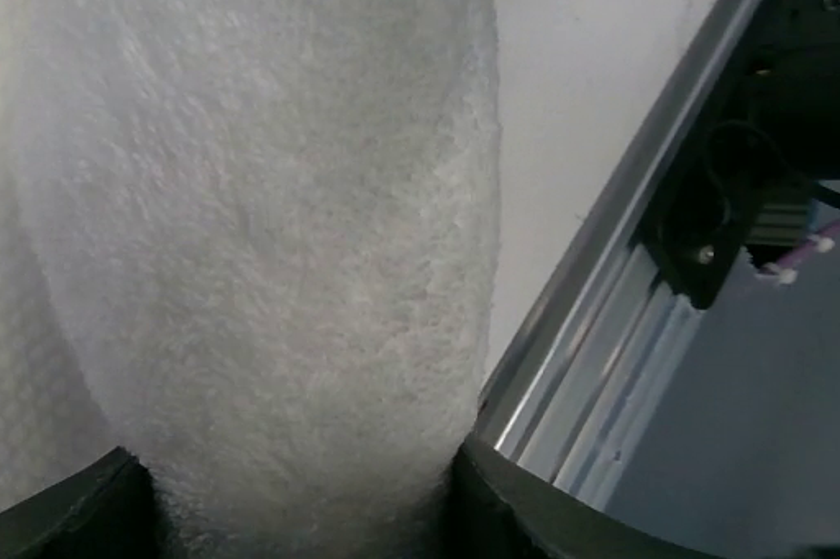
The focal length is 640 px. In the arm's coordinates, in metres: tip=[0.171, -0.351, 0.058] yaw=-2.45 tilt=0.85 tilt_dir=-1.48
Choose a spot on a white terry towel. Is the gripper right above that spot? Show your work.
White terry towel: at (255, 141)
Where the gripper would land: (225, 370)
Error right in the picture ≈ -0.033 m (measured in the arm's xy plane; from this camera angle, the point appears right of the landing spot)
Error up in the picture ≈ 0.057 m
Picture right, in the arm's axes = (cos(yaw), sin(yaw)) = (cos(-2.45), sin(-2.45)) = (-0.770, -0.638)
Picture up, in the arm's axes = (-sin(yaw), cos(yaw)) = (0.638, -0.770)
Move = error right · picture right + error up · picture up = -0.033 · (-0.770, -0.638) + 0.057 · (0.638, -0.770) = (0.062, -0.023) m
Goal = tip + move = (0.171, -0.351) + (0.062, -0.023) = (0.233, -0.374) m
Length of the move = √(0.062² + (-0.023)²) = 0.066 m
Lined up (within 0.02 m)? 0.066 ≥ 0.02, so no
